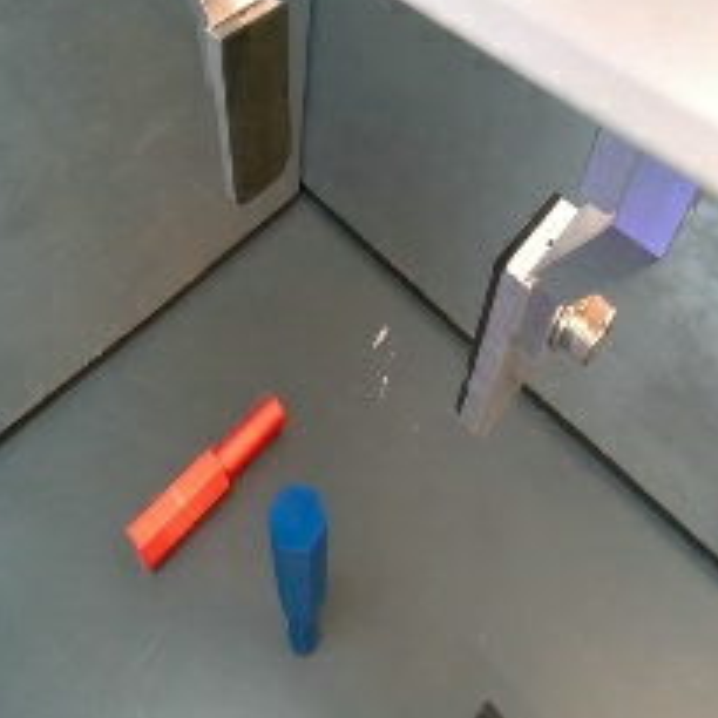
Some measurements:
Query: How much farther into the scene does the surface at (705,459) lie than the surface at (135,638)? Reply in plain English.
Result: Something like 41 mm.
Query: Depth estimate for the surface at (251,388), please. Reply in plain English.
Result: Estimated at 351 mm.
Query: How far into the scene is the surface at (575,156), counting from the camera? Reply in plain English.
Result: The camera is 331 mm from the surface at (575,156).
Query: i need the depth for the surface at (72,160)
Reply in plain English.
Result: Maybe 338 mm.
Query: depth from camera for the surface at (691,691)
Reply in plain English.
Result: Its depth is about 279 mm.
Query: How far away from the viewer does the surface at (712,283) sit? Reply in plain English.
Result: The depth is 310 mm.
